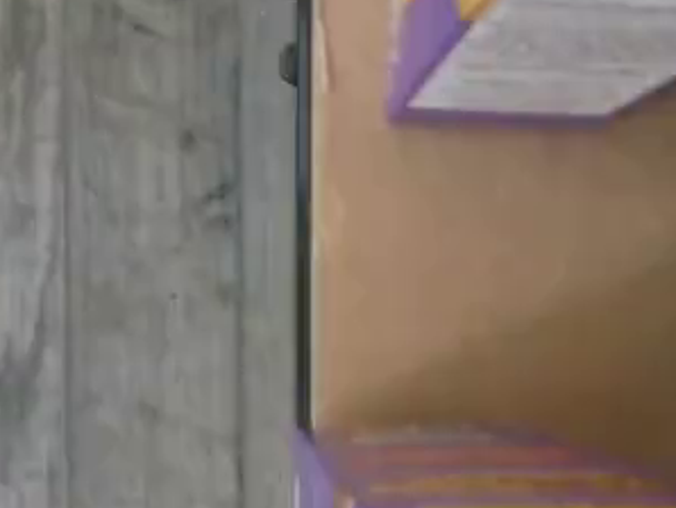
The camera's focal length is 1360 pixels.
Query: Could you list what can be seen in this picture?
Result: Grey wood-look planks, a tan surface with a dark edge, and purple-edged objects
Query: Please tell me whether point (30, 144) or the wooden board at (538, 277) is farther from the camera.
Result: point (30, 144)
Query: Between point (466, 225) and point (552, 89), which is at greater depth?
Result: point (466, 225)
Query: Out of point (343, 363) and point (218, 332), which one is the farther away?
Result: point (218, 332)
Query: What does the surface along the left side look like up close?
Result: It has a weathered grey wood-grain look with dark knots and seams between the planks.
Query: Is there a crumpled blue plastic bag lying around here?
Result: No, there is no crumpled blue plastic bag in view.
